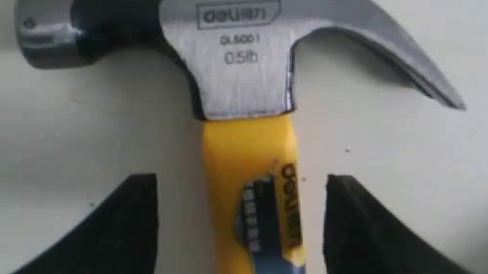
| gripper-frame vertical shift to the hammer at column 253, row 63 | up by 4 centimeters |
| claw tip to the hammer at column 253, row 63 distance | 4 centimeters |
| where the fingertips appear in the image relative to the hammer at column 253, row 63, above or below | below |
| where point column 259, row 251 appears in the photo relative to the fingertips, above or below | below |
